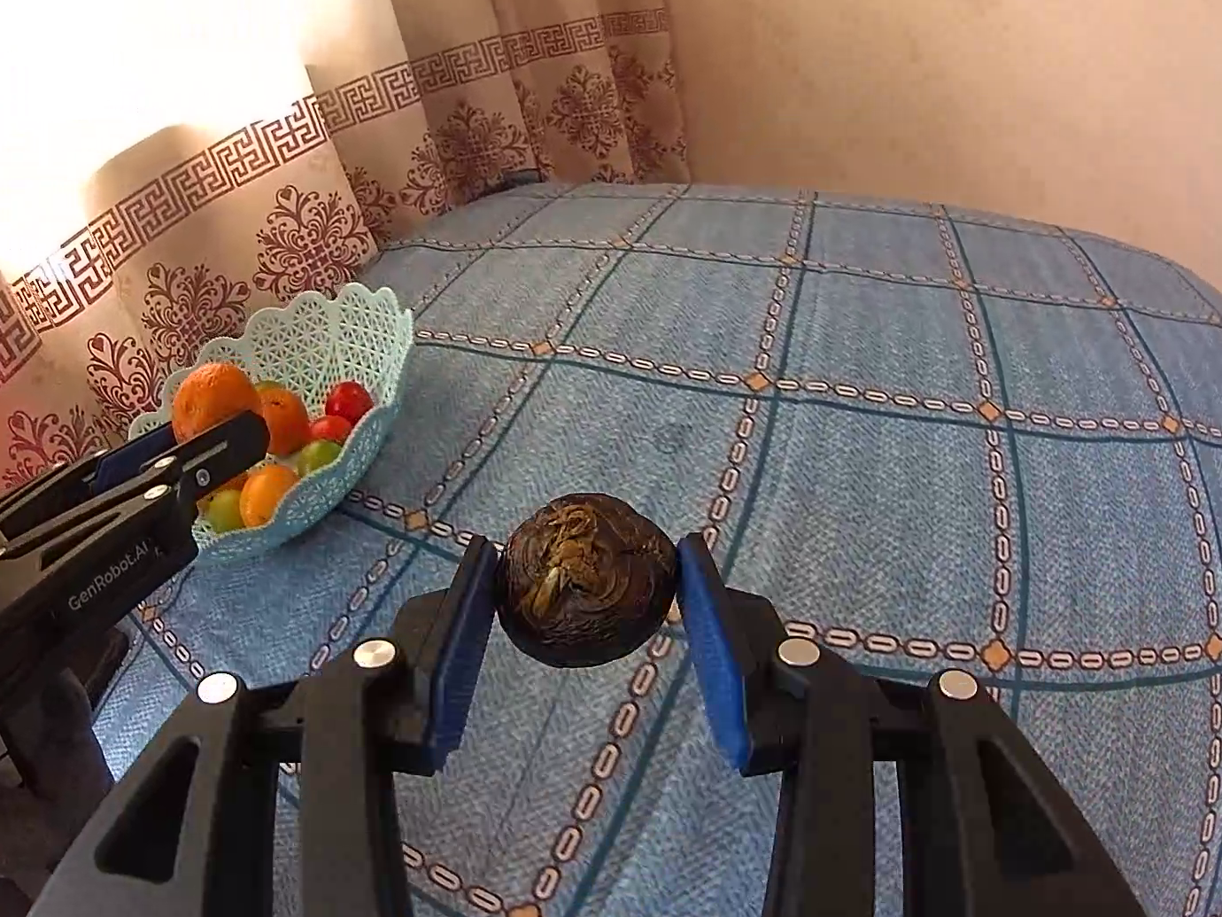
[request] Would a gripper starting at the right edge of the image have less or more risk of hitting the blue checked bench cloth @ (997, 446) than one at the left edge?
[a] less
[b] more
[reply] b
[request] If you were aiming the camera, would you swing it right or left to put the blue checked bench cloth @ (997, 446) dead centre?
[a] right
[b] left
[reply] a
